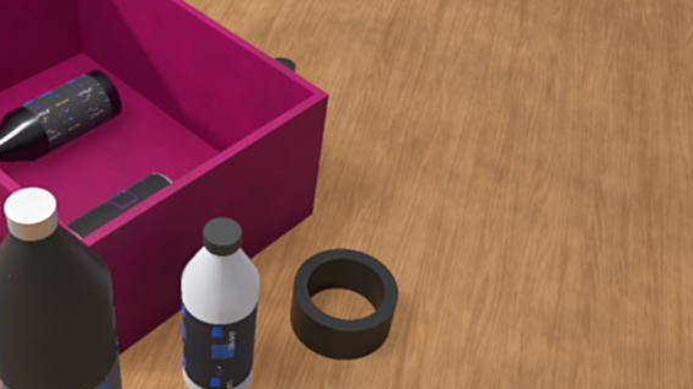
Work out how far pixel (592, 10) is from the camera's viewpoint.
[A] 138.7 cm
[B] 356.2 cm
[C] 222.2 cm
[A] 138.7 cm
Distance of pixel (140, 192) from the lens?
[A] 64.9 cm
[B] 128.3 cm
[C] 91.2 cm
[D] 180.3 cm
[C] 91.2 cm
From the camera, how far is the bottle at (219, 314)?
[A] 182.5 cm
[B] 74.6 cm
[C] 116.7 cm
[B] 74.6 cm
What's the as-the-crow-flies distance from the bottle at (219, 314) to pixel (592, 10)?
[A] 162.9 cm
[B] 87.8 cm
[B] 87.8 cm
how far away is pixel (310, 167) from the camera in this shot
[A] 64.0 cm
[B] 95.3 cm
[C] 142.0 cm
[B] 95.3 cm
